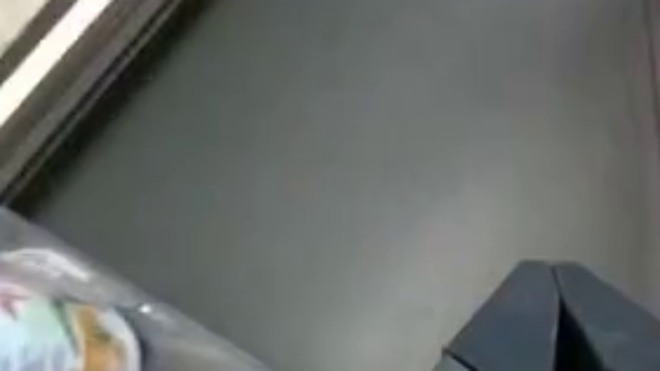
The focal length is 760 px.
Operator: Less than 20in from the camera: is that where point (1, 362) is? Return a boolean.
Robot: True
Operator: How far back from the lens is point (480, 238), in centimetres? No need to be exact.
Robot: About 30cm
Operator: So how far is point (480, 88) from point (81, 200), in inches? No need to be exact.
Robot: About 7in
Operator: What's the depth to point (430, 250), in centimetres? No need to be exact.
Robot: About 30cm
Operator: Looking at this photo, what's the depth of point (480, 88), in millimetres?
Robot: About 318mm
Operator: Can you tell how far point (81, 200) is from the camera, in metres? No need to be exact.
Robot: About 0.34m
